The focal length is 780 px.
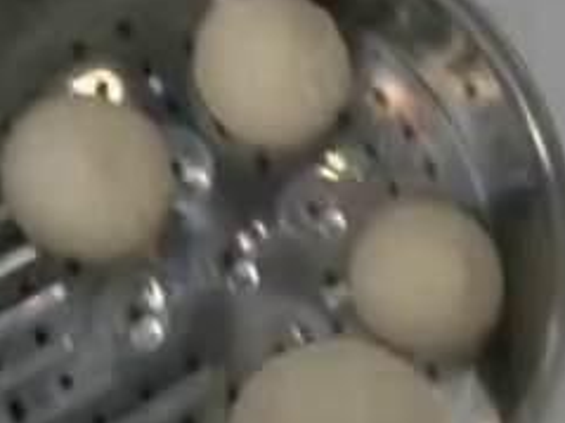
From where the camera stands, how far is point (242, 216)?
38.9cm

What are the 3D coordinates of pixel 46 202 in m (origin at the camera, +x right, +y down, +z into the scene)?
(-0.101, -0.003, 0.337)

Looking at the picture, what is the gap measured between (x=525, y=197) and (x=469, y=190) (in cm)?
3.6

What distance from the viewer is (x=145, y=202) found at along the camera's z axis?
1.141ft

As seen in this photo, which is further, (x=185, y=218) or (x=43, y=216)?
(x=185, y=218)

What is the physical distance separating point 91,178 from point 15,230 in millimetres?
59

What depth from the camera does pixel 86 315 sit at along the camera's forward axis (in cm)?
36.5

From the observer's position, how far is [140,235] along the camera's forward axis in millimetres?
352

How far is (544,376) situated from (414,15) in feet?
0.59

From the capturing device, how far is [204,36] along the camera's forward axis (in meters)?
0.39

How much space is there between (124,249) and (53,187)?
4.1 centimetres

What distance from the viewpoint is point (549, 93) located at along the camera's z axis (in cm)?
61.0

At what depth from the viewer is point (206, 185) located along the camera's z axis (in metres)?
0.39

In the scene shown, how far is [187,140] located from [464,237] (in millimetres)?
143

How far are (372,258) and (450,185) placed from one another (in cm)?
6.3

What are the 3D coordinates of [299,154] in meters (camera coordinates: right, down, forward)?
(0.009, -0.028, 0.400)

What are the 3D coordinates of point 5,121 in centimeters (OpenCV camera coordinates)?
(-13.1, -4.2, 38.0)

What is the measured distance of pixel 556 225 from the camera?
0.34 meters

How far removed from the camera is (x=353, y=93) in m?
0.41
